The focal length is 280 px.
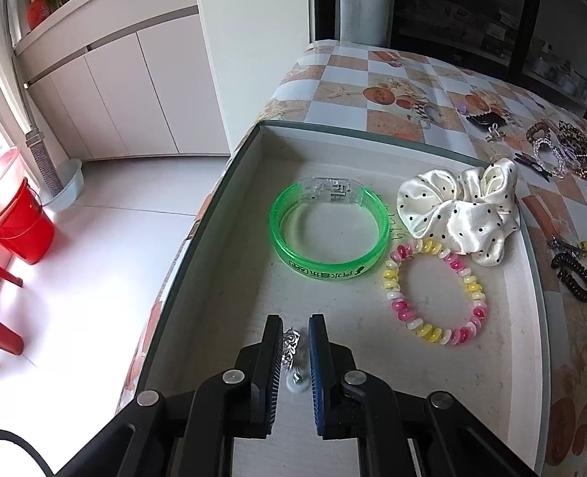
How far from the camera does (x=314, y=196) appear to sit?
0.197 metres

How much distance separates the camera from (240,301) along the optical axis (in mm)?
158

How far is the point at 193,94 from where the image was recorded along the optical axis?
80.1 centimetres

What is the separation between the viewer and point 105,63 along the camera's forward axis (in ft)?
2.260

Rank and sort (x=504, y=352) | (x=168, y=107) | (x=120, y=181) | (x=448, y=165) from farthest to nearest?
(x=120, y=181) → (x=168, y=107) → (x=448, y=165) → (x=504, y=352)

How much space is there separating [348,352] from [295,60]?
0.650m

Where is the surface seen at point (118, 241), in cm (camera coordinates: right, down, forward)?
(-67.6, 0.5, 92.6)

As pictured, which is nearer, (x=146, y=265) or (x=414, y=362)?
(x=414, y=362)

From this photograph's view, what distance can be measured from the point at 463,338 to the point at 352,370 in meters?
0.097

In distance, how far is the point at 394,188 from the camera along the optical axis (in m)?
0.206

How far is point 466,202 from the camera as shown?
0.154m

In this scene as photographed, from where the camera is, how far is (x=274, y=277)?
166 millimetres

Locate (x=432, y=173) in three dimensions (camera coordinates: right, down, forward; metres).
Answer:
(0.100, -0.048, 0.180)

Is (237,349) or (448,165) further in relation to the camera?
(448,165)

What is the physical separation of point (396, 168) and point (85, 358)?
0.998m

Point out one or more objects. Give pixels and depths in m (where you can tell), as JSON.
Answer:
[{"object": "white polka-dot scrunchie", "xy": [461, 210], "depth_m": 0.154}, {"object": "shallow box tray", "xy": [524, 260], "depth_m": 0.139}, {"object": "pink-yellow spiral hair tie", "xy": [435, 290]}, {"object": "red bucket", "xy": [22, 232]}, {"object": "green bangle", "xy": [329, 260]}]

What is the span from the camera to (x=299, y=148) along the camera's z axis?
0.720ft

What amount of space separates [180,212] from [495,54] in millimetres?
1308
